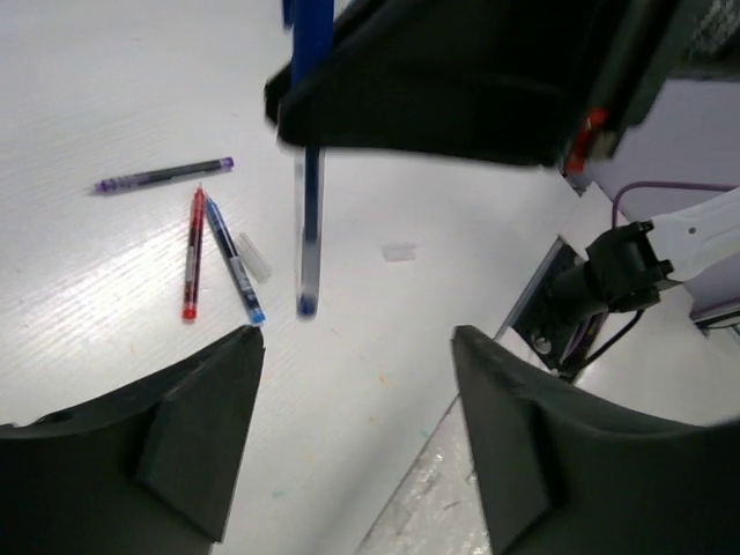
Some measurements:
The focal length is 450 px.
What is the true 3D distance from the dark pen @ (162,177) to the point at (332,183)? 16.4 centimeters
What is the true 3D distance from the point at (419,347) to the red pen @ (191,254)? 22.4 centimeters
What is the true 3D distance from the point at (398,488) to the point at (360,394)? 8.2 centimeters
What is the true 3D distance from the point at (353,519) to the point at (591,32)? 34.2 centimeters
